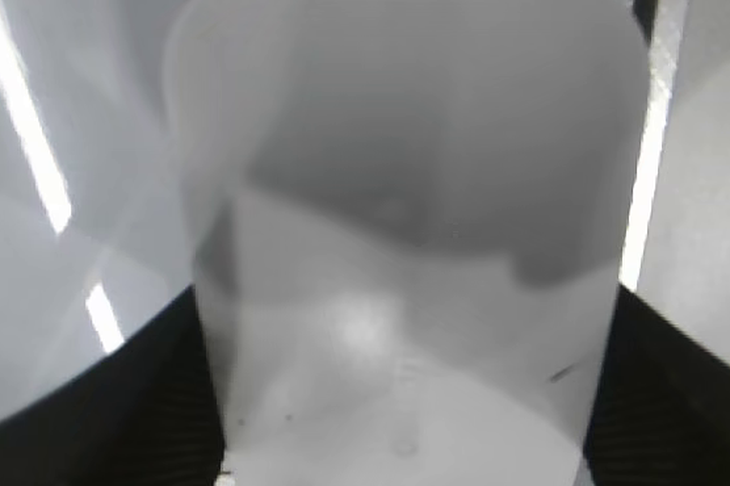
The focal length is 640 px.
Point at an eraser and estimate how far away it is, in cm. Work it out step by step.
Location: (407, 208)
Edges: (194, 231), (624, 231)
Size in the image = 624 - 194 = 430 px
Physical size ~ 6.0 cm
Depth = focal length * physical size / size in the image = 640 * 6.0 / 430 = 8.9 cm
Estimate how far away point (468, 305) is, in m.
0.09
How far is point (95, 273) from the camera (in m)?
0.14
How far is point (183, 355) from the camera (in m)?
0.09
